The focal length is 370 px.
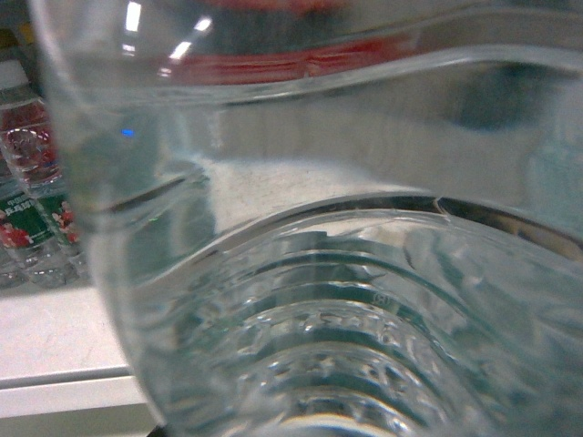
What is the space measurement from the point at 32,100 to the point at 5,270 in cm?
21.0

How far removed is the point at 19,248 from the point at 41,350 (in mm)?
104

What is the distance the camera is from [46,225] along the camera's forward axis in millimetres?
355

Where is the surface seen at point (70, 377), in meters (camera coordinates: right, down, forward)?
(-0.192, 0.126, 0.306)

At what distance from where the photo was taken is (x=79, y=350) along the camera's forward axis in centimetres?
32.3

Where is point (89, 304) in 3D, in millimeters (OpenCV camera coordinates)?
(-212, 78, 371)

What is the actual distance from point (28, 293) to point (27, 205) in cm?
11.7

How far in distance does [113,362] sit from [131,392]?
0.03 meters

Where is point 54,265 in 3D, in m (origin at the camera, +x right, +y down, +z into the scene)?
(-0.256, 0.038, 0.381)

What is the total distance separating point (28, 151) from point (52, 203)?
4.8cm

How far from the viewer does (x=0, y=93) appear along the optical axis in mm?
284

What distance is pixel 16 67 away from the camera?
275 millimetres

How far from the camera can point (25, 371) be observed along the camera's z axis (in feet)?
1.02

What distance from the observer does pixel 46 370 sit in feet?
1.01

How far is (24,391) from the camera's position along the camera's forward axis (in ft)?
0.99

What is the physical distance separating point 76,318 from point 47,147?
0.544ft

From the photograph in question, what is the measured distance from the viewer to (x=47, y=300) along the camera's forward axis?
383mm

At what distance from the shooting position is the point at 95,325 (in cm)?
34.5
